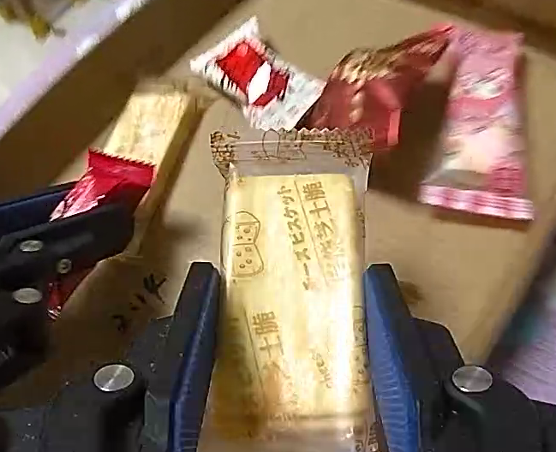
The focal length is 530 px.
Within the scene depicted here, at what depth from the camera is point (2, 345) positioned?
10.9 centimetres

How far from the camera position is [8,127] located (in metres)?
0.218

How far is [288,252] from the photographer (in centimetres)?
12.6

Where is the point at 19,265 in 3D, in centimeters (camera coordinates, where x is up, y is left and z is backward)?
(-1.3, 7.1, -13.4)

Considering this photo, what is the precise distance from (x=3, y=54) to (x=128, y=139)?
186.1 cm

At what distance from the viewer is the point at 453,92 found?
0.644ft

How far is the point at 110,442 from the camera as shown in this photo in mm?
72

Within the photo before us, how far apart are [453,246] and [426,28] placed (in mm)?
116

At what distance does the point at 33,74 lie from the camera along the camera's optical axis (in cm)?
28.9

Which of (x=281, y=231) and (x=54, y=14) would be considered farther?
(x=54, y=14)

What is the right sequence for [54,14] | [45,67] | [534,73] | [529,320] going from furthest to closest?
1. [54,14]
2. [45,67]
3. [534,73]
4. [529,320]

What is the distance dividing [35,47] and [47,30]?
3.01 inches

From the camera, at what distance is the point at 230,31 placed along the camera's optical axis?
268 millimetres

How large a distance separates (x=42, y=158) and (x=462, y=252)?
0.634ft

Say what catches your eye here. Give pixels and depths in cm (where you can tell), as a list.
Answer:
- pink packet (482,123): 18.5 cm
- clear-wrapped golden biscuit packet (294,296)

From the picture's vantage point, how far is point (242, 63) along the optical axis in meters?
0.225

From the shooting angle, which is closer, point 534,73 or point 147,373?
point 147,373

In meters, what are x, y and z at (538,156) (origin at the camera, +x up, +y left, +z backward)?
(0.025, -0.104, -0.191)
